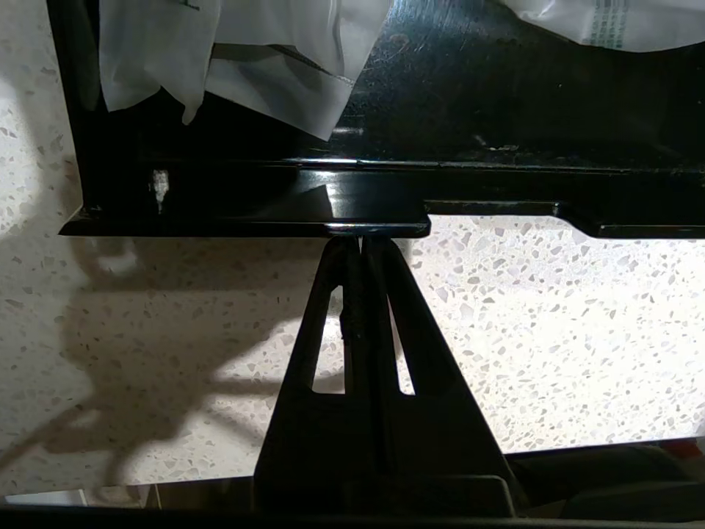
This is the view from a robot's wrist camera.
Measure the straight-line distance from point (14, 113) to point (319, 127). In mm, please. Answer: 89
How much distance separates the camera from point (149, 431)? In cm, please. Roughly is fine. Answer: 19
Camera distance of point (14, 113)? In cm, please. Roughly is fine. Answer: 13
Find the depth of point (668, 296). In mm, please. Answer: 208
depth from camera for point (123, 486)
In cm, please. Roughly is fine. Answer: 20
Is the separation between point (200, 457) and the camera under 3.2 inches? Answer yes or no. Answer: No.
